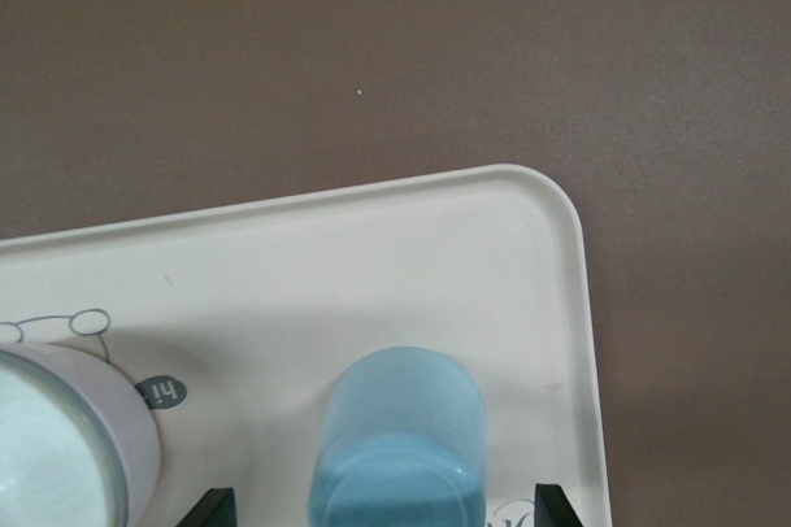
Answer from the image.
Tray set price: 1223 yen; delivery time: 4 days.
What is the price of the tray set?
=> The tray set costs 1223 yen.
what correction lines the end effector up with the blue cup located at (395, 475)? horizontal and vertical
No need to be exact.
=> Right: 3 millimeters / up: 15 millimeters
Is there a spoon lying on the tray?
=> No, there is no spoon in view on the tray.
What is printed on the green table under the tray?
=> The table is brown, with nothing printed on it.
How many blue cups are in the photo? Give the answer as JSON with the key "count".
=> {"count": 1}
